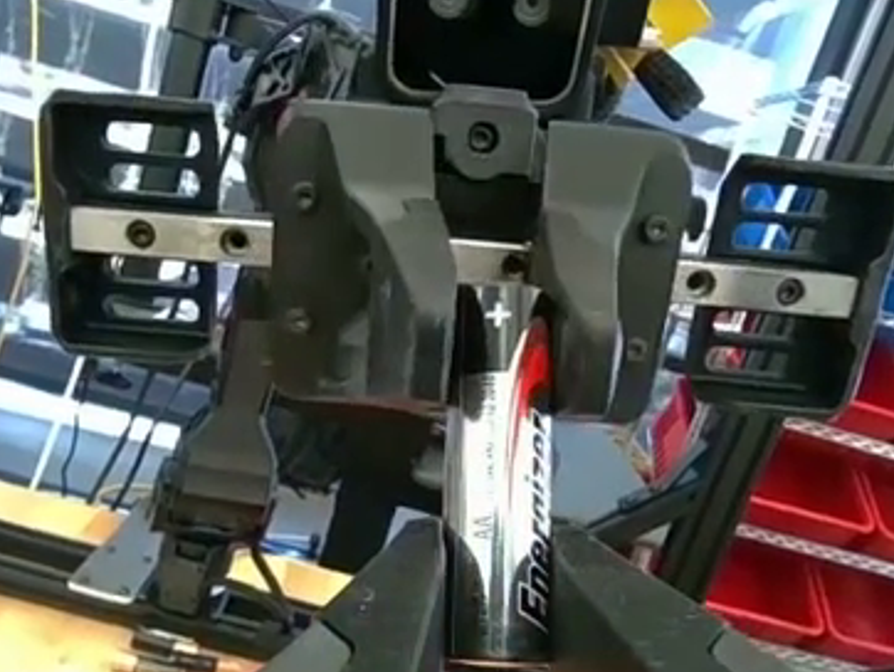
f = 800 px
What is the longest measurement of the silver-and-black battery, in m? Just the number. 0.05
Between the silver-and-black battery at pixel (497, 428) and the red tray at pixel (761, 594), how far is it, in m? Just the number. 2.62
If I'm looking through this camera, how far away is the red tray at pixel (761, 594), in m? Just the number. 2.42
